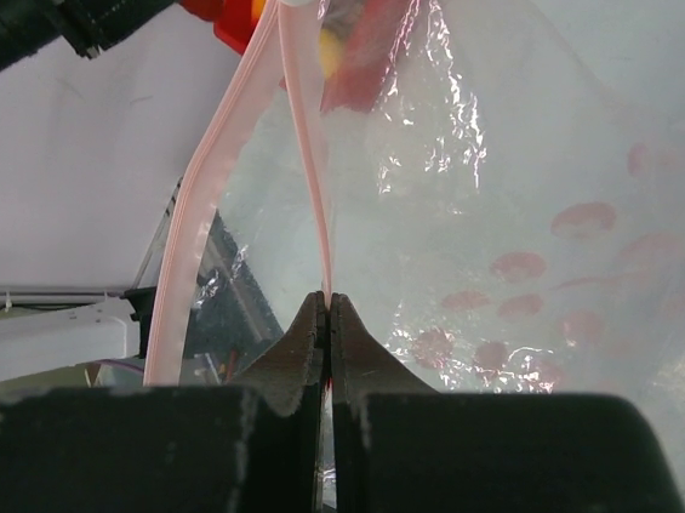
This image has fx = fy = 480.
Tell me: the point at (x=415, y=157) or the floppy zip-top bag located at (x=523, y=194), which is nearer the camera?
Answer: The floppy zip-top bag located at (x=523, y=194), it seems.
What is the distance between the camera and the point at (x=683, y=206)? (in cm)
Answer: Somewhere near 32.2 cm.
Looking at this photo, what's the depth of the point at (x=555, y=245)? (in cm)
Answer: It's about 39.1 cm away.
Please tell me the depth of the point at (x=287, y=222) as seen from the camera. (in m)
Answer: 0.616 m or so.
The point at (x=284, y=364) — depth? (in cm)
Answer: 8.9 cm, roughly.
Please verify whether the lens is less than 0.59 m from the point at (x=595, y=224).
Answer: yes
